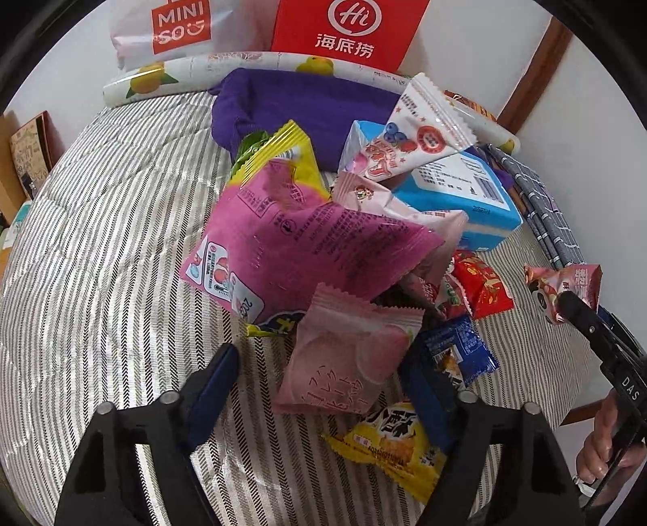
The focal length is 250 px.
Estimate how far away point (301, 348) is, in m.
0.100
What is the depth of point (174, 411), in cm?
6.3
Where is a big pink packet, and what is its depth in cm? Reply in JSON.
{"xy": [273, 242], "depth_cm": 8.7}
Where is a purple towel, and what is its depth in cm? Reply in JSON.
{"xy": [254, 99], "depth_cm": 24.0}
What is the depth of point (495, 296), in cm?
15.2
